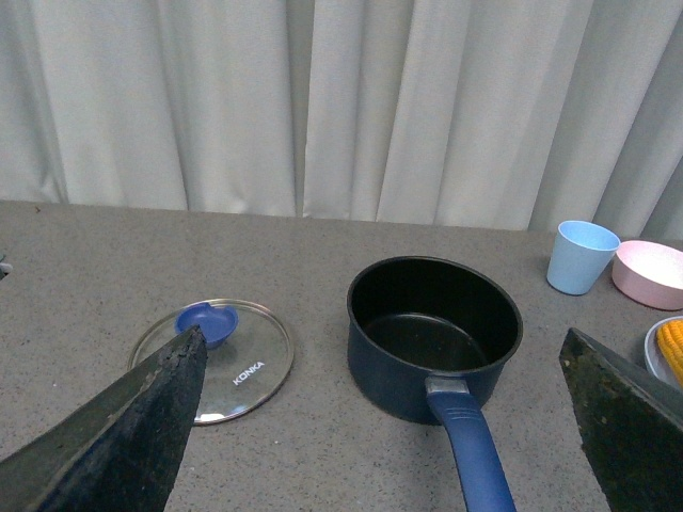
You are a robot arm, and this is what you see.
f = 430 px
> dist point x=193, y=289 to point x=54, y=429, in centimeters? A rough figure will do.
approximately 51 centimeters
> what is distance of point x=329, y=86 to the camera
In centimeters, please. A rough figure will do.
approximately 59 centimeters
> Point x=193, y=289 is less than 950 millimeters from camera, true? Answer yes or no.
yes
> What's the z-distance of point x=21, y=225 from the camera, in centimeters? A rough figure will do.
approximately 66 centimeters
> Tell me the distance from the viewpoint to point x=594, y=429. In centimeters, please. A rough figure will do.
approximately 9 centimeters
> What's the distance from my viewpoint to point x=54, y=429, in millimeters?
approximately 67 millimeters
